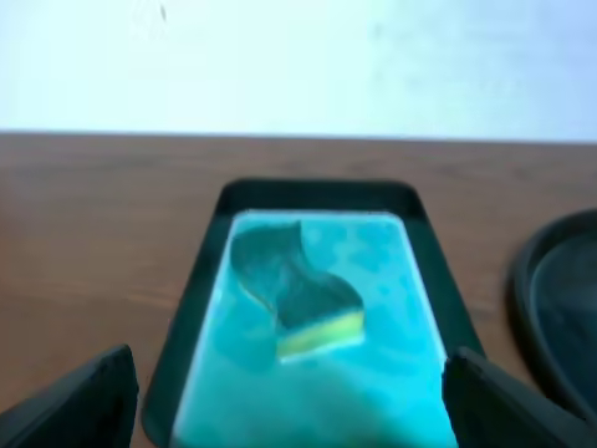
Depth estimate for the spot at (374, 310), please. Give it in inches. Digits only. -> 12.2
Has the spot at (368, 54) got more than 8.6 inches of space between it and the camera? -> Yes
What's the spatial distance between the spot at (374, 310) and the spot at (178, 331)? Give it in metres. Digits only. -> 0.146
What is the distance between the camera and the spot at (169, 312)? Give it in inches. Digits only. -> 12.1
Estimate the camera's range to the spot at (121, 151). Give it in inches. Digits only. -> 21.8
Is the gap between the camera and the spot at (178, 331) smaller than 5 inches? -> No
